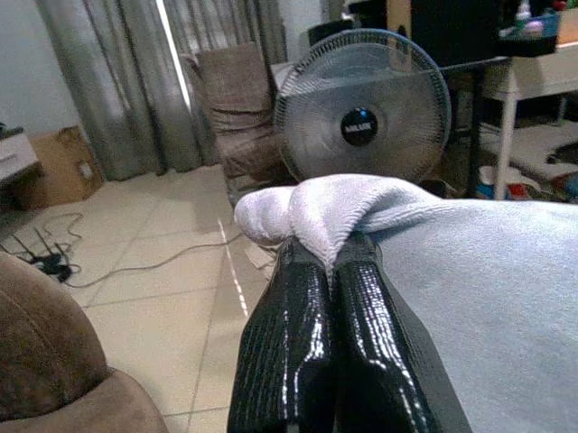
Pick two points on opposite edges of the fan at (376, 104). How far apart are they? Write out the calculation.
Physical size: about 43.4 cm
Endpoints: (276, 103), (450, 106)
Apparent size = sqrt((450 - 276)^2 + (106 - 103)^2) = 174 px
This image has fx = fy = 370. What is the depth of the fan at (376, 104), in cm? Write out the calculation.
Depth = focal length * physical size / apparent size = 370 * 43.4 / 174 = 92.3 cm
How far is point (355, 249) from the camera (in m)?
0.08
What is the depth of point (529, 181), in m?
1.36
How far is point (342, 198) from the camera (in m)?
0.10
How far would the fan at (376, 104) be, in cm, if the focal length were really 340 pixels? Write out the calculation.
Depth = focal length * physical size / apparent size = 340 * 43.4 / 174 = 84.8 cm
